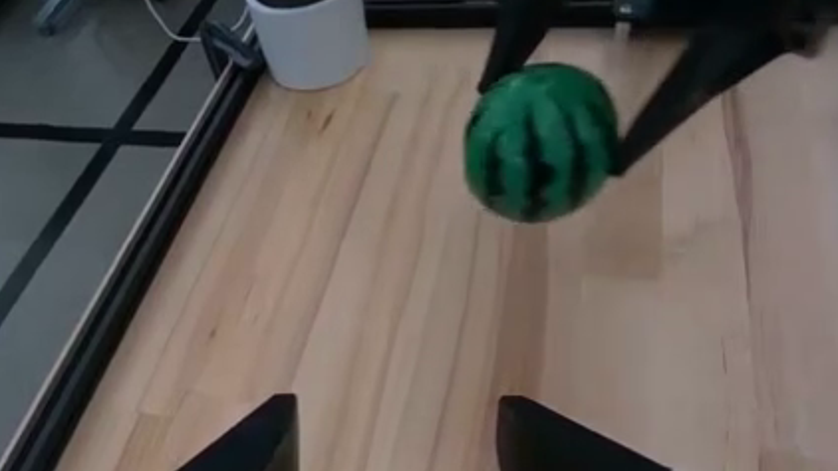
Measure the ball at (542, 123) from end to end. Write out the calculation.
Real span ≈ 5.7 cm
Edge pixels: (542, 62), (542, 221)
Span in the image = 221 - 62 = 159 px
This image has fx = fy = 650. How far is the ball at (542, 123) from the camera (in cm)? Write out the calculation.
Depth = focal length × real span / span in the image = 650 × 5.7 / 159 = 23.3 cm
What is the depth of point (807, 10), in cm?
19.4
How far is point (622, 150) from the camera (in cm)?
23.0
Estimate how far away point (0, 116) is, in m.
2.206
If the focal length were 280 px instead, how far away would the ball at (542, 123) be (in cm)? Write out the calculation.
Depth = focal length × real span / span in the image = 280 × 5.7 / 159 = 10.0 cm
